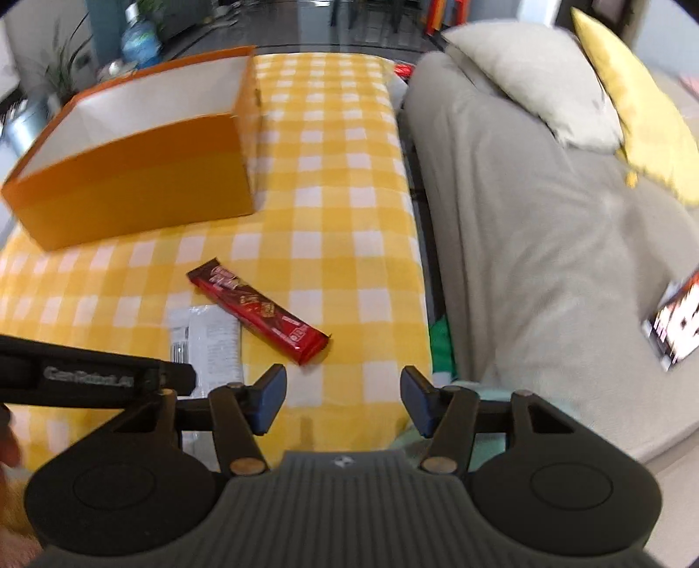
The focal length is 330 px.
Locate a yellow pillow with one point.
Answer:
[634,101]

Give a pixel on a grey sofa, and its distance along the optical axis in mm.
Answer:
(546,262), 340 mm

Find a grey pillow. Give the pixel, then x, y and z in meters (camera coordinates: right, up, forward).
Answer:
(524, 74), at (0.341, 0.417, 0.447)

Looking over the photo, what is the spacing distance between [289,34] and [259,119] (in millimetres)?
2451

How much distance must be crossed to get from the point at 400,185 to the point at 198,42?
291.5cm

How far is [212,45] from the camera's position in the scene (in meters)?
1.871

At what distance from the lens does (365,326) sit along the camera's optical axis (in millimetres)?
254

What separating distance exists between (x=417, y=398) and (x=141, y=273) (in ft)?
0.916

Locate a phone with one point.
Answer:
[675, 323]

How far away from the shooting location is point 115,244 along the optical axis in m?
0.287

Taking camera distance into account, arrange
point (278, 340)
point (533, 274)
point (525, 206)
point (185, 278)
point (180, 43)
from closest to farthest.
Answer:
point (278, 340), point (185, 278), point (533, 274), point (525, 206), point (180, 43)

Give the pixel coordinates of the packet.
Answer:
(210, 341)

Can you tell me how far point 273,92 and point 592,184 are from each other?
0.533m

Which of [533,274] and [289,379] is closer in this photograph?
[289,379]

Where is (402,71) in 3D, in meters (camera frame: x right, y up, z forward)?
(0.173, 0.677, 0.818)

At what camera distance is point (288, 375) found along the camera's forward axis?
23.1 centimetres

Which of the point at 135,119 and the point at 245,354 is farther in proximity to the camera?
the point at 135,119

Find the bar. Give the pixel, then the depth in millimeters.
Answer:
[258, 313], 237 millimeters

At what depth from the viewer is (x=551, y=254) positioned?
0.339 metres

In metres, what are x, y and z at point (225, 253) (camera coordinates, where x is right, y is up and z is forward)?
(-0.109, 0.038, 0.284)

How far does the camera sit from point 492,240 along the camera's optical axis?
1.382 feet

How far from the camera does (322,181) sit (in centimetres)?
33.8

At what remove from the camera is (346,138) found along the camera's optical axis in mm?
387
